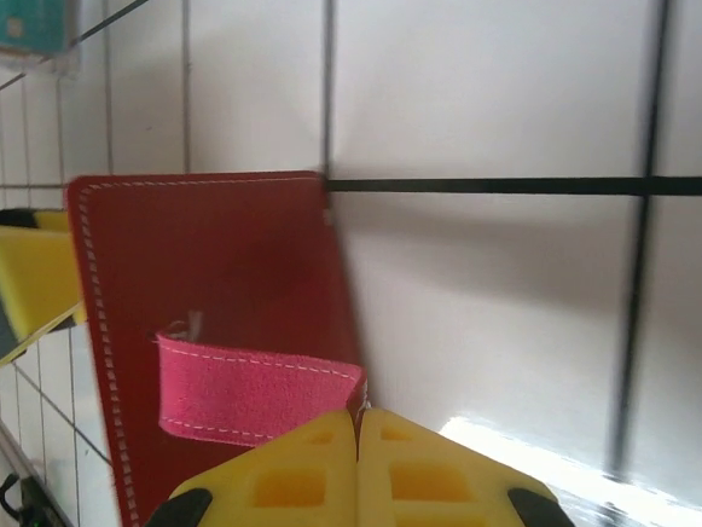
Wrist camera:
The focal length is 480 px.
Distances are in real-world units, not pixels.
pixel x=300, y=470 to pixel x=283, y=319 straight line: 8 cm
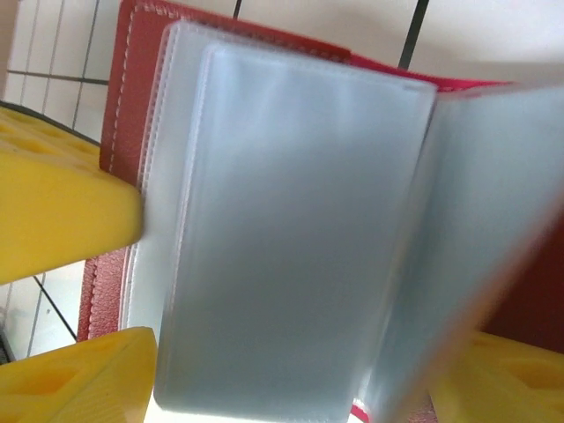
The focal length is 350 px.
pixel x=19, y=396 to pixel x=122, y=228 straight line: 4 cm
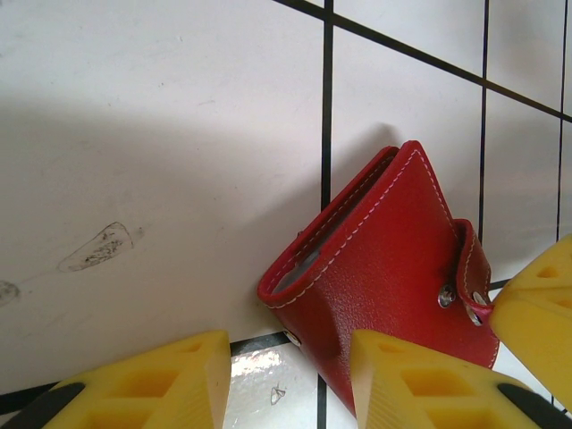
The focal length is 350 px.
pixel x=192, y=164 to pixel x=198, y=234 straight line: 2 cm
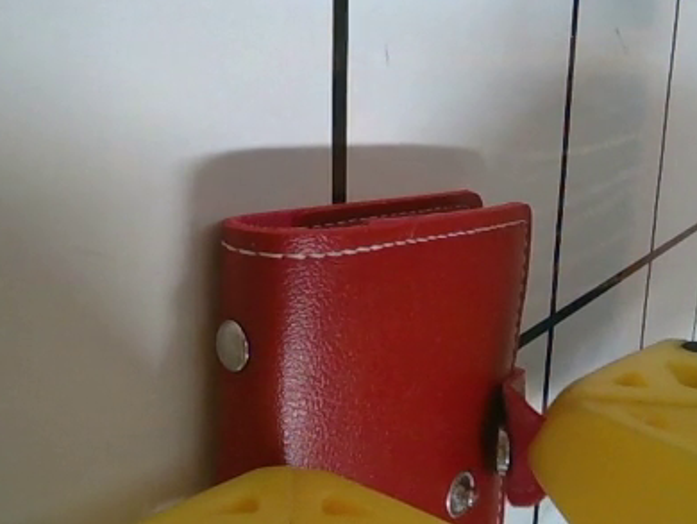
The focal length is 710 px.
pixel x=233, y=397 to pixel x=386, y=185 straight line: 5 cm
